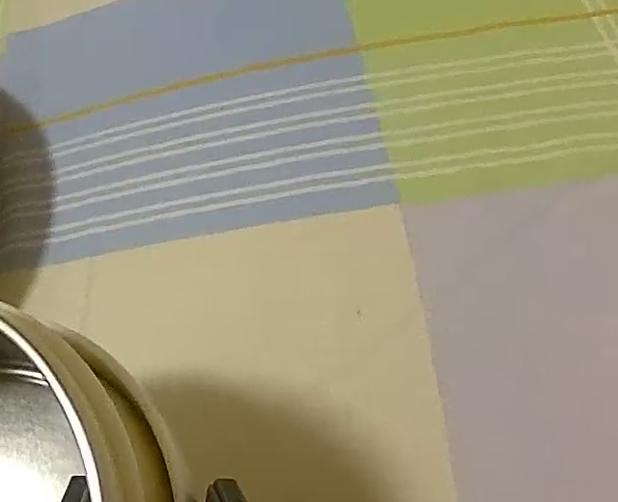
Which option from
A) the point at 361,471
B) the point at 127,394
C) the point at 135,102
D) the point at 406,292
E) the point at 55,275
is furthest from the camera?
the point at 135,102

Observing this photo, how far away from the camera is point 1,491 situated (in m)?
0.15

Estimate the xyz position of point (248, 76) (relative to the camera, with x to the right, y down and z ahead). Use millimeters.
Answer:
(-23, -72, 293)

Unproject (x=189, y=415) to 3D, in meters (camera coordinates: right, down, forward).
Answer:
(-0.038, 0.053, 0.227)

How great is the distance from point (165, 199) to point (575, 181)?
15.1 centimetres

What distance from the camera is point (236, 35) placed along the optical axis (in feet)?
1.01

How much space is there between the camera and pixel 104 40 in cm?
32.7

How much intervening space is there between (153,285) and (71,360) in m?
0.13

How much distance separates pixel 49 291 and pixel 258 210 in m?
0.09

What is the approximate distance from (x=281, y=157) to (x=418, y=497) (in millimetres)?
133

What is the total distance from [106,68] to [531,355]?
22.2 cm

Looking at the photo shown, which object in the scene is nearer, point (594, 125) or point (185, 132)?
point (594, 125)

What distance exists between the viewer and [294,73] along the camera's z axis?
289 mm

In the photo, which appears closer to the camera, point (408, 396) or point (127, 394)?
point (127, 394)

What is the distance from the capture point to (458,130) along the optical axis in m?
0.26

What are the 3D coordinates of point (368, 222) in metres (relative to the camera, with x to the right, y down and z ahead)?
(0.021, -0.010, 0.248)

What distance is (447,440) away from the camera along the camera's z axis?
0.21 m

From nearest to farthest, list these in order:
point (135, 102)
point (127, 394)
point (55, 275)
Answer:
point (127, 394)
point (55, 275)
point (135, 102)

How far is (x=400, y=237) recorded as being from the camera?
243mm

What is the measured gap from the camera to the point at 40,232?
10.88 inches

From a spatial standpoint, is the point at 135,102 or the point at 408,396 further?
the point at 135,102

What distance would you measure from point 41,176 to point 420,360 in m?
0.18

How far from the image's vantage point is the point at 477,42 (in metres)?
0.28
